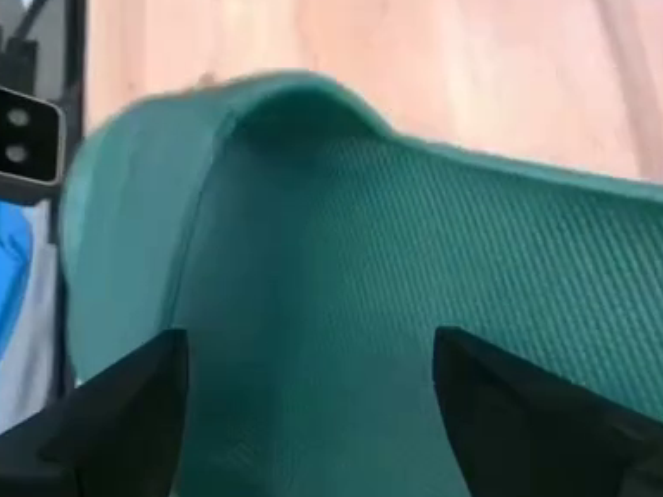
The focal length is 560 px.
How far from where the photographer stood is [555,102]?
13.9 cm

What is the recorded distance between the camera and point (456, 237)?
0.430 feet

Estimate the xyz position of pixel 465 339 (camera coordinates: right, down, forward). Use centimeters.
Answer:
(2.3, 1.6, 10.3)

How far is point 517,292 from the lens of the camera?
0.403ft

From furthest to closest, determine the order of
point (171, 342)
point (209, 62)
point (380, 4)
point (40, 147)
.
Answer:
point (40, 147) → point (209, 62) → point (380, 4) → point (171, 342)

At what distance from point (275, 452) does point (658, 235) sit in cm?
10.2

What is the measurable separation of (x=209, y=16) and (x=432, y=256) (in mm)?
150

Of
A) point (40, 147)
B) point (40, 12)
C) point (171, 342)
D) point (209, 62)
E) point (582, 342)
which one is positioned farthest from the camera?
point (40, 12)

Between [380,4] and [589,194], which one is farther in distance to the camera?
[380,4]

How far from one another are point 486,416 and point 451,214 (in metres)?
0.06

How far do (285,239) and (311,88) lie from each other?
41 mm

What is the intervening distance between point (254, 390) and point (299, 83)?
8.1 cm

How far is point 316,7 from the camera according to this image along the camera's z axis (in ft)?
0.62

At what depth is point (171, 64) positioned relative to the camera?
23.3cm

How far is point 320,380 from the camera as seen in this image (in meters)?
0.15

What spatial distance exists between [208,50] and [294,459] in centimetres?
15.9

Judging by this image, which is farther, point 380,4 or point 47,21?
point 47,21

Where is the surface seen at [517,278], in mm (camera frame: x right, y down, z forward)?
(39, 6, 123)

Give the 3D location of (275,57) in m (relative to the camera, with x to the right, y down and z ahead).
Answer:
(-0.020, -0.068, 0.197)

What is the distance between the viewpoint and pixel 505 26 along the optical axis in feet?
0.49

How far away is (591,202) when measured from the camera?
119mm

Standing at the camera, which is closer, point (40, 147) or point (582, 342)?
point (582, 342)

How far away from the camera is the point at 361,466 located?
13.9 centimetres
